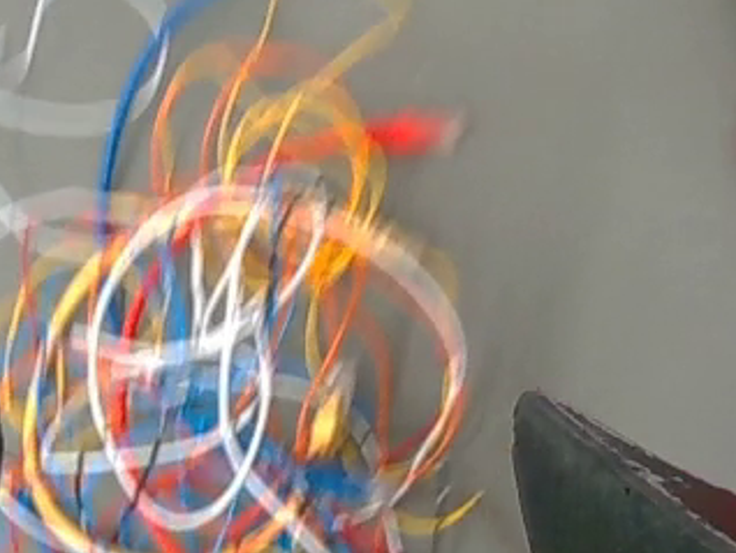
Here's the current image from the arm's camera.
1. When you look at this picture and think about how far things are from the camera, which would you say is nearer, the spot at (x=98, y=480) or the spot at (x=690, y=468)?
The spot at (x=690, y=468)
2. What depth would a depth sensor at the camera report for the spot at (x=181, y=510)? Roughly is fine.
About 402 millimetres
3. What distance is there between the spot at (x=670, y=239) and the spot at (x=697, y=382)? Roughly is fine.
About 58 millimetres
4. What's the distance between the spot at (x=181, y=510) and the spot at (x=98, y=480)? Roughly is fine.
About 47 millimetres
